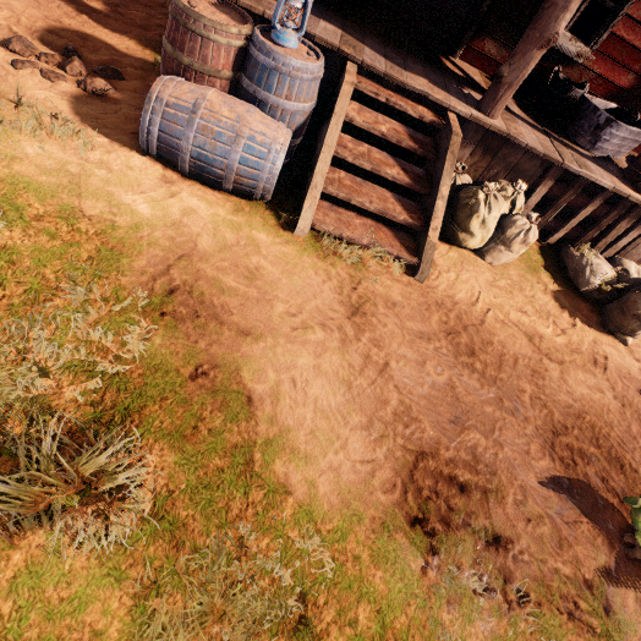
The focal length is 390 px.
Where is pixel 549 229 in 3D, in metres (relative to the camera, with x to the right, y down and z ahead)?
(3.04, -1.22, 5.02)

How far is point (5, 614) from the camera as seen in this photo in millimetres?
1632

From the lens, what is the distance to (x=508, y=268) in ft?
14.4

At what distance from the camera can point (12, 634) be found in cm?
162

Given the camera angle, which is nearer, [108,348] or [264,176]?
[108,348]

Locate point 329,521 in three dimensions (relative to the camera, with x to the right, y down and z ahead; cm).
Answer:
(5, 106, 215)

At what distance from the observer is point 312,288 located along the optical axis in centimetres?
296

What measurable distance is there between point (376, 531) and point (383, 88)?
3866mm

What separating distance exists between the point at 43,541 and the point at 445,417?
232 centimetres

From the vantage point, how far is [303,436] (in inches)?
91.5

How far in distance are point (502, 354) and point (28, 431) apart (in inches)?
131

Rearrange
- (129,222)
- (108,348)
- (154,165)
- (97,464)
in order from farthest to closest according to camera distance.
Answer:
(154,165) > (129,222) > (108,348) > (97,464)

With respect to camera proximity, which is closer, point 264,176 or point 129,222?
point 129,222

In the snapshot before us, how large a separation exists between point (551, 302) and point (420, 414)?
2626mm

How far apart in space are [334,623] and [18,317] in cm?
218

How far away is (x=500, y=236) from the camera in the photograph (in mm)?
4137

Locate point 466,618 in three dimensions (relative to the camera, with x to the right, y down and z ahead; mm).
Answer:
(782, 1577, 2168)

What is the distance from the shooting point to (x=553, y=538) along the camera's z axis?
103 inches

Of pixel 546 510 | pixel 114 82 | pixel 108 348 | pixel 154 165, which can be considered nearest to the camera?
pixel 108 348

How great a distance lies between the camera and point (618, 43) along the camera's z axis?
483 centimetres

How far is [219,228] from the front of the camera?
2.87 metres

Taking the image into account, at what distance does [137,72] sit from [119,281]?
8.27 feet

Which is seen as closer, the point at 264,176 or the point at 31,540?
the point at 31,540
